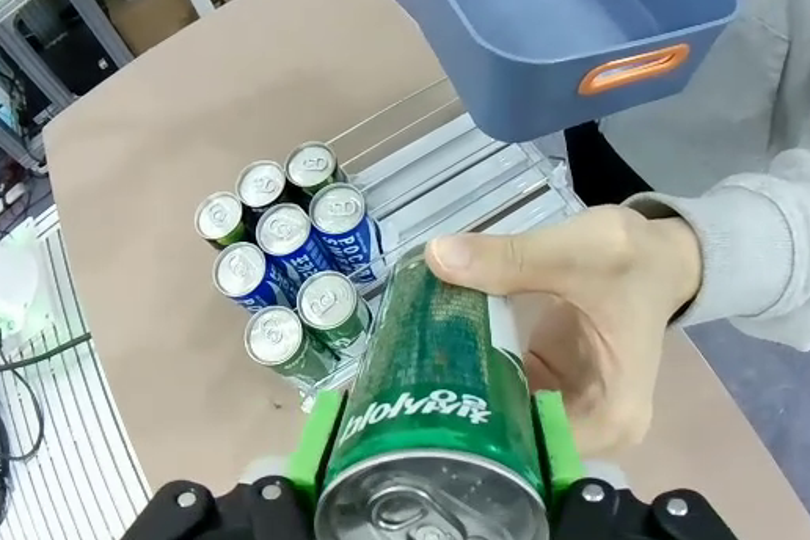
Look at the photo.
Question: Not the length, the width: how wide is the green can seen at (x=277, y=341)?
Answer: Approximately 43 millimeters

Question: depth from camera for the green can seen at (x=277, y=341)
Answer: Approximately 458 millimeters

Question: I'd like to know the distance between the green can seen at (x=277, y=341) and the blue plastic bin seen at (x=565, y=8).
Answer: Approximately 366 millimeters

